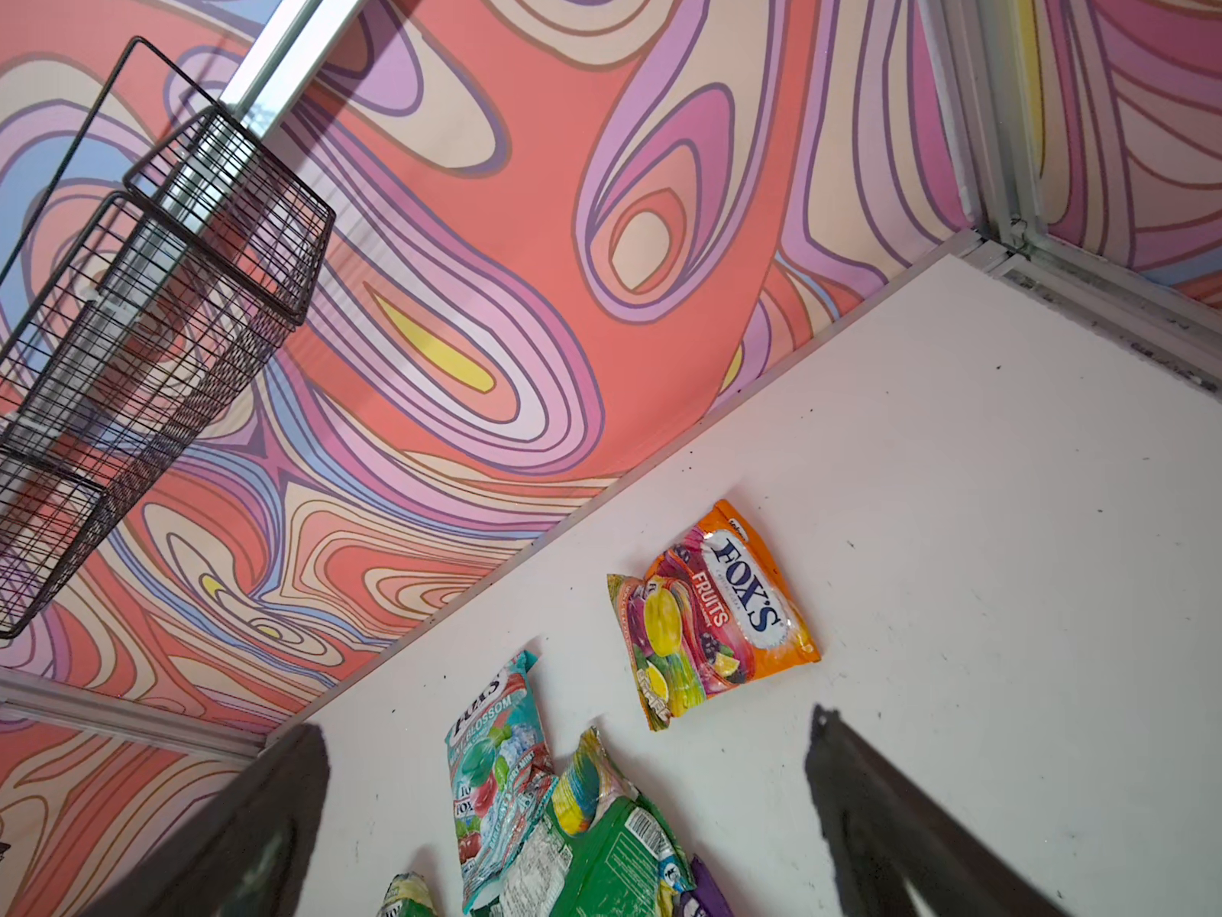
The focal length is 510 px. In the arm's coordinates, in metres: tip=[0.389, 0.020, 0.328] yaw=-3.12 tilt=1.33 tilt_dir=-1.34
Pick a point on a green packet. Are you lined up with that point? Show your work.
Green packet: pixel (600, 861)
Spot straight below the gripper: (939, 910)
Gap right in the image ≈ -0.190 m
Gap up in the image ≈ 0.035 m
Image right, in the arm's axes = (cos(yaw), sin(yaw)) = (cos(-3.12), sin(-3.12)) = (-1.000, -0.022)
Image up, in the arm's axes = (-sin(yaw), cos(yaw)) = (0.022, -1.000)
Move = gap right × image right + gap up × image up = -0.190 × (-1.000, -0.022) + 0.035 × (0.022, -1.000) = (0.191, -0.031) m
Goal = tip + move = (0.389, 0.020) + (0.191, -0.031) = (0.580, -0.011) m
Distance to move = √(0.191² + (-0.031)²) = 0.193 m
Lined up (within 0.02 m)? 0.193 ≥ 0.02, so no
